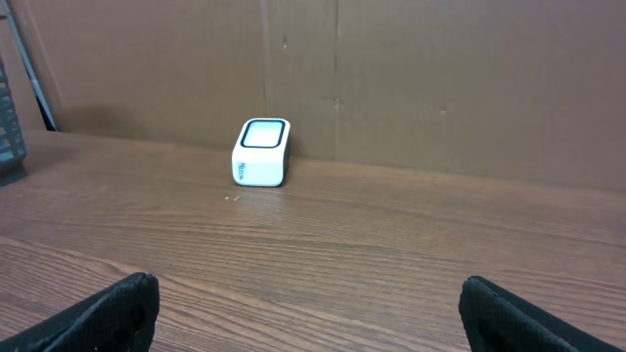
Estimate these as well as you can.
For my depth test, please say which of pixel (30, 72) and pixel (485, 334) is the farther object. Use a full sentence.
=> Of pixel (30, 72) and pixel (485, 334), the one farther from the camera is pixel (30, 72).
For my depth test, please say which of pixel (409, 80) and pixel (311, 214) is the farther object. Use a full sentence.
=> Of pixel (409, 80) and pixel (311, 214), the one farther from the camera is pixel (409, 80).
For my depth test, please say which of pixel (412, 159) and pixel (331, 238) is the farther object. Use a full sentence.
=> Of pixel (412, 159) and pixel (331, 238), the one farther from the camera is pixel (412, 159).
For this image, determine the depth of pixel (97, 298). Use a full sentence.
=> Pixel (97, 298) appears at a camera distance of 7.3 cm.
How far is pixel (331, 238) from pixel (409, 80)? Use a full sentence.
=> The distance of pixel (331, 238) from pixel (409, 80) is about 31.5 cm.
